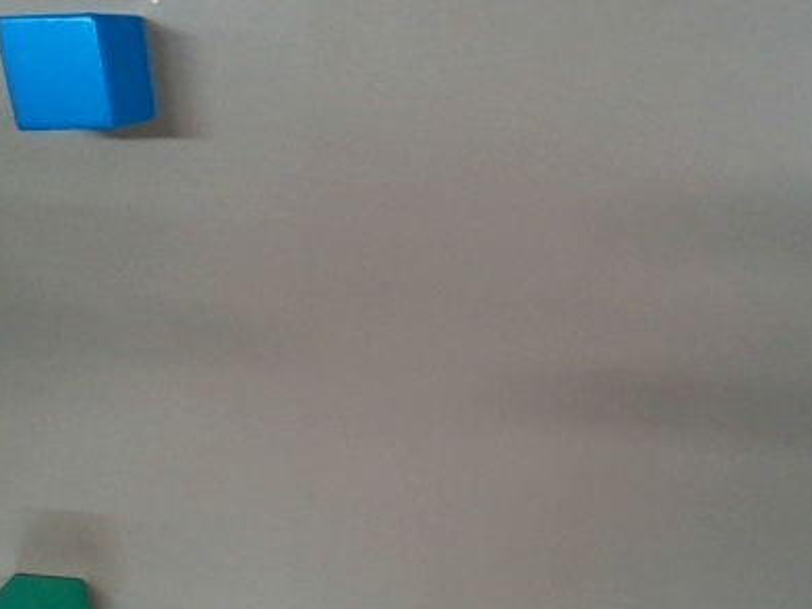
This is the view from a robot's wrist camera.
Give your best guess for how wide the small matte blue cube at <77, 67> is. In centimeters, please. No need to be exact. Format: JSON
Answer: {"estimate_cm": 6}
